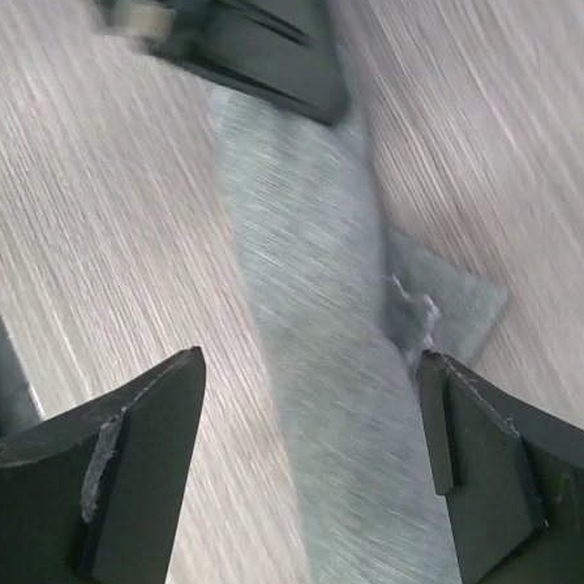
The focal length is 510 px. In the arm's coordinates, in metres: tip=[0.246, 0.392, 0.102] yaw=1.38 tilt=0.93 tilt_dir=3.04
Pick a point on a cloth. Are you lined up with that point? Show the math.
Cloth: at (350, 300)
Spot straight below the gripper: (334, 356)
Error right in the picture: about 0.007 m
Error up in the picture: about 0.024 m
Picture right, in the arm's axes = (cos(yaw), sin(yaw)) = (cos(1.38), sin(1.38)) = (0.190, 0.982)
Picture up, in the arm's axes = (-sin(yaw), cos(yaw)) = (-0.982, 0.190)
Move = error right * picture right + error up * picture up = 0.007 * (0.190, 0.982) + 0.024 * (-0.982, 0.190) = (-0.022, 0.011) m
New position = tip + move = (0.246, 0.392) + (-0.022, 0.011) = (0.224, 0.403) m
Length of the move = sqrt((-0.022)^2 + 0.011^2) = 0.025 m
Lined up (within 0.02 m)? 0.025 >= 0.02, so no
